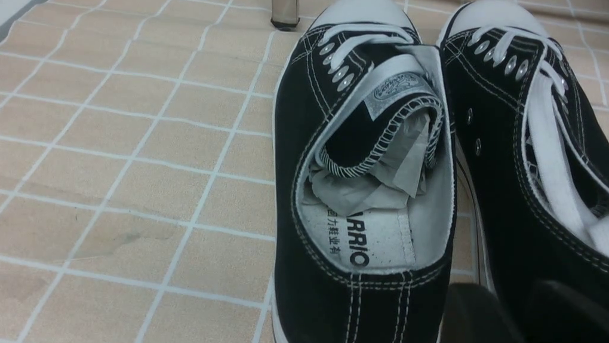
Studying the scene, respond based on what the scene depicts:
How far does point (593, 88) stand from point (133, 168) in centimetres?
31.7

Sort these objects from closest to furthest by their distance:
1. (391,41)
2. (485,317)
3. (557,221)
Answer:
1. (485,317)
2. (557,221)
3. (391,41)

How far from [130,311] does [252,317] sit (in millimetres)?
54

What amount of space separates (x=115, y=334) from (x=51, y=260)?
0.177ft

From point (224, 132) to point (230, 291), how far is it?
0.116 m

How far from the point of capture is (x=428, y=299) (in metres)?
0.164

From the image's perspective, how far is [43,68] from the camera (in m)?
0.367

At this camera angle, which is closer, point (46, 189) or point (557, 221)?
point (557, 221)

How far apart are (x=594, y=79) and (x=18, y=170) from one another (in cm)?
38.5

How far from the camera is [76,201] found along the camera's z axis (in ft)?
0.924

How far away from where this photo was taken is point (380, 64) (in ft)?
0.804

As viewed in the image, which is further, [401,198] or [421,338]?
[401,198]

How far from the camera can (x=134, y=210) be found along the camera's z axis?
27.9 centimetres

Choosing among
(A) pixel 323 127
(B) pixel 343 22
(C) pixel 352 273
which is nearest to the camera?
(C) pixel 352 273

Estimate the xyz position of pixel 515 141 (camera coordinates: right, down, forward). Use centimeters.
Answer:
(8.9, -1.3, 23.0)

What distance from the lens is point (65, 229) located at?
0.268 m

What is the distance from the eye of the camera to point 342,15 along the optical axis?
0.335m

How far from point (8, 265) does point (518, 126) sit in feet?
0.781

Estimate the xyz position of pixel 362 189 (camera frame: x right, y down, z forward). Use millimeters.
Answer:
(26, 8, 240)

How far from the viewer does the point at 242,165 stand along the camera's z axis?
30.9cm

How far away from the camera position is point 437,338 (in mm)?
186

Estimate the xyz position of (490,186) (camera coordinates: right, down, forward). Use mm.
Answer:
(83, 7, 243)

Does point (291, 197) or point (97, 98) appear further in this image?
point (97, 98)
